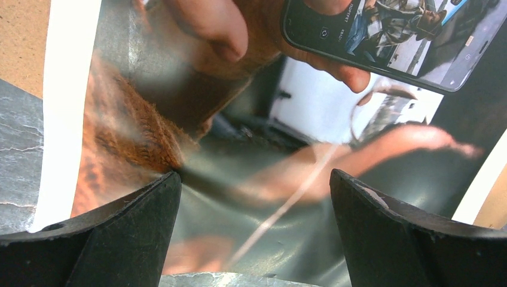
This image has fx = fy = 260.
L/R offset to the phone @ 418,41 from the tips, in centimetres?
I'd say 9.3 cm to the right.

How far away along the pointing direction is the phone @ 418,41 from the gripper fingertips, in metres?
Looks like 0.056 m.

